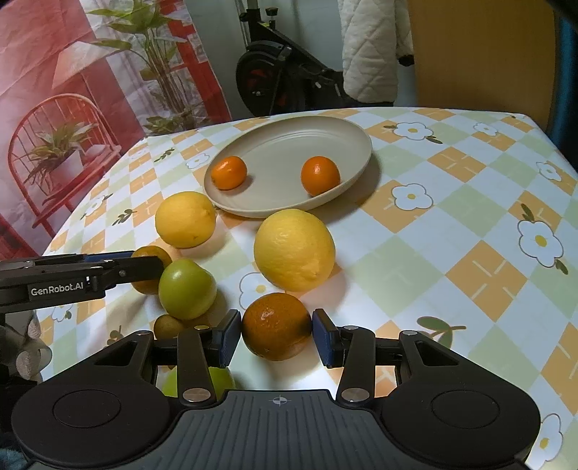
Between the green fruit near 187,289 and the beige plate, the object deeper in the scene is the beige plate.
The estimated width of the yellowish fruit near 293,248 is 57 millimetres.
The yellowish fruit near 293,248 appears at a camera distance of 167 millimetres.
